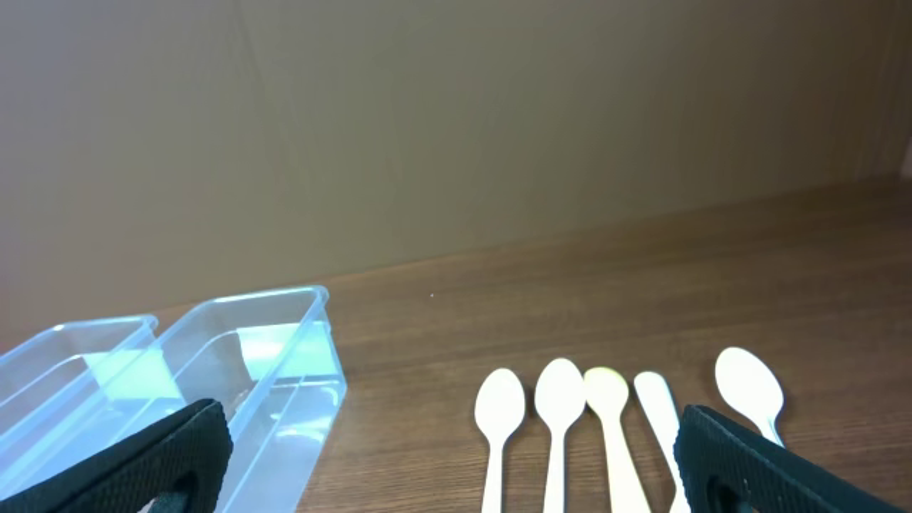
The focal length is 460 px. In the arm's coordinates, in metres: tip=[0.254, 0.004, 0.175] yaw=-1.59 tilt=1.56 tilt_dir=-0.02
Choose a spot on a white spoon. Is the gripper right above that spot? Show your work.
White spoon: pixel (745, 379)
Spot straight below the gripper: below the picture
Offset right in the picture ~ 0.170 m
Offset up in the picture ~ 0.179 m
Picture right, in the arm's axes = (cos(yaw), sin(yaw)) = (cos(-1.59), sin(-1.59)) = (-0.019, -1.000)
Picture up, in the arm's axes = (-sin(yaw), cos(yaw)) = (1.000, -0.019)
Move = offset right * picture right + offset up * picture up = 0.170 * (-0.019, -1.000) + 0.179 * (1.000, -0.019) = (0.176, -0.173) m
New position = tip + move = (0.254, 0.004) + (0.176, -0.173) = (0.430, -0.169) m
Length of the move = sqrt(0.176**2 + (-0.173)**2) = 0.247 m
Lined up (within 0.02 m)? 0.247 >= 0.02, so no
